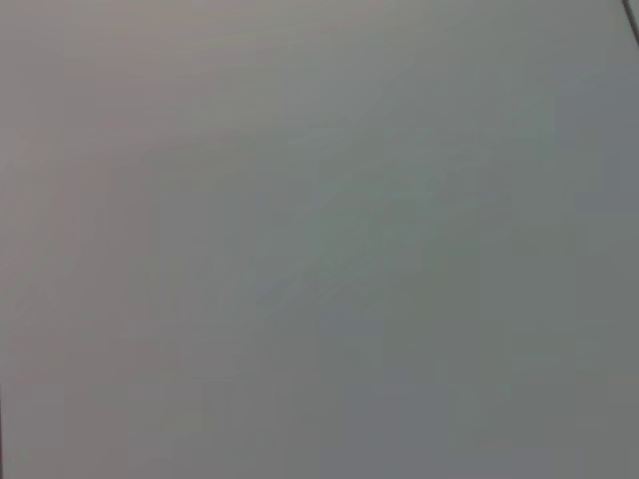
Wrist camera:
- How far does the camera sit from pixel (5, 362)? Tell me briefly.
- From the lens, pixel (5, 362) is about 11.3 inches away.
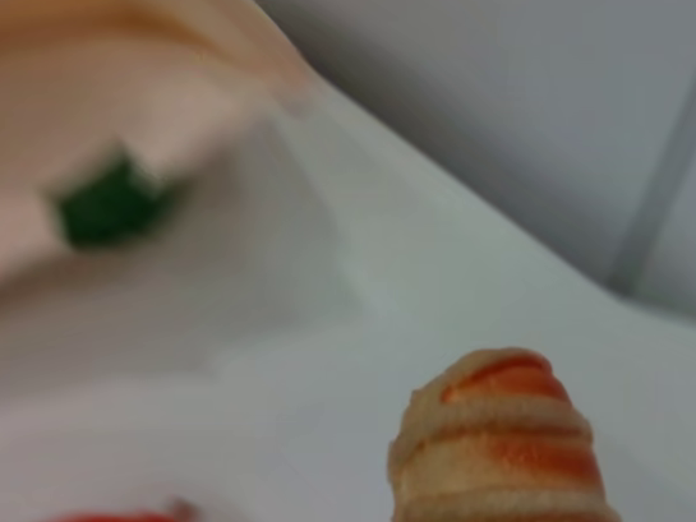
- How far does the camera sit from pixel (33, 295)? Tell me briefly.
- From the lens, pixel (33, 295) is about 12.9 inches away.
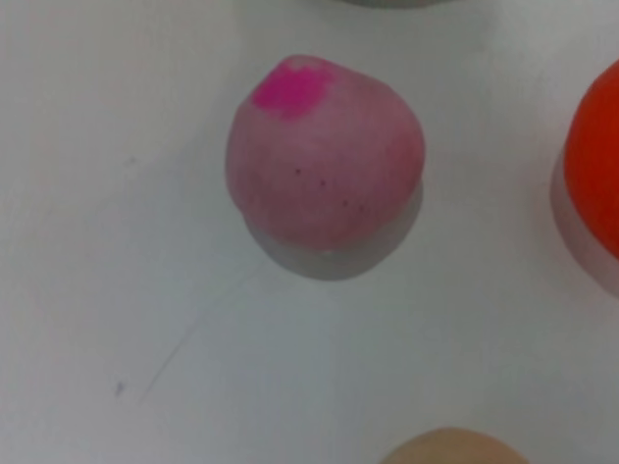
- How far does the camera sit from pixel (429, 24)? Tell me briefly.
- From the lens, pixel (429, 24) is about 8.0 inches away.
